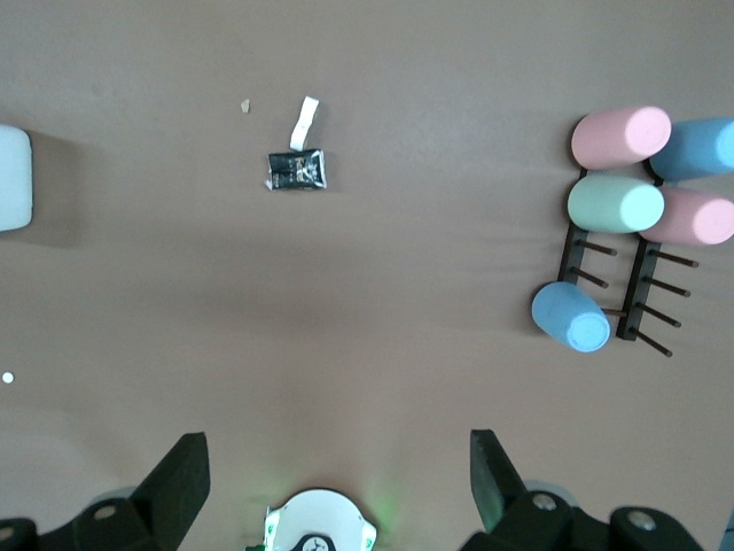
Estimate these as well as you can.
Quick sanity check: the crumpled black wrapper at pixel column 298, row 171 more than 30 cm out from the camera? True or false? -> True.
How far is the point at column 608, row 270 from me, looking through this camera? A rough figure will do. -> About 65 cm from the camera.
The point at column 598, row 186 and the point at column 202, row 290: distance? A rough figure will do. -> The distance is about 58 cm.
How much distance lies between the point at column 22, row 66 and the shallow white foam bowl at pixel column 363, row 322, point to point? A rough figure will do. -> No shallow white foam bowl in view, so I can't say.
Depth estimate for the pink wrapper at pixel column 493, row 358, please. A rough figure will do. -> I don't see a pink wrapper.
